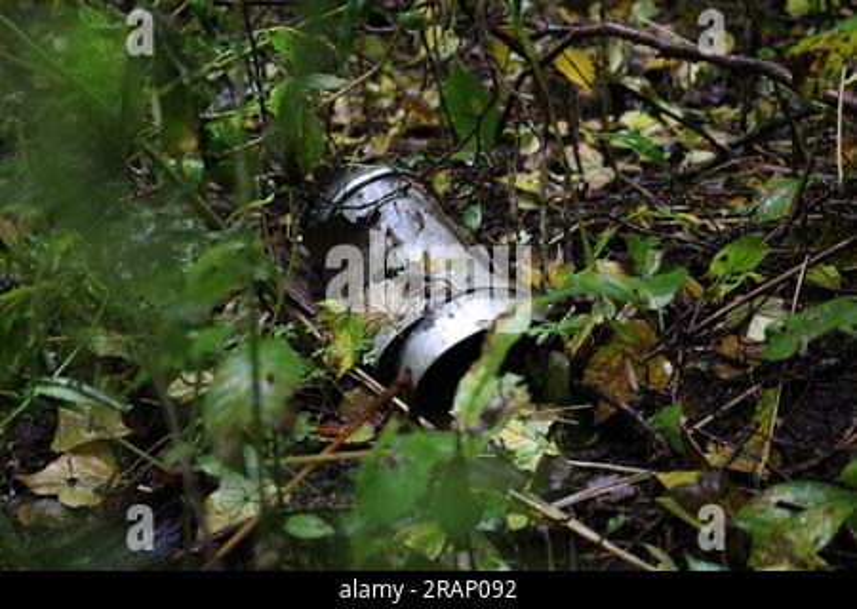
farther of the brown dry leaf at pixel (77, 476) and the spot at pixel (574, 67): the spot at pixel (574, 67)
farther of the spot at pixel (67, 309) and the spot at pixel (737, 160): the spot at pixel (737, 160)
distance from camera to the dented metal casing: 1.4 m
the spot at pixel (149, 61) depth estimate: 1.2 m
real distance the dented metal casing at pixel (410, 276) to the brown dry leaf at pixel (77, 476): 0.3 m
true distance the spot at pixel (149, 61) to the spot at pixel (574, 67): 0.5 m
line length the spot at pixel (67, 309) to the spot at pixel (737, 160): 0.8 m
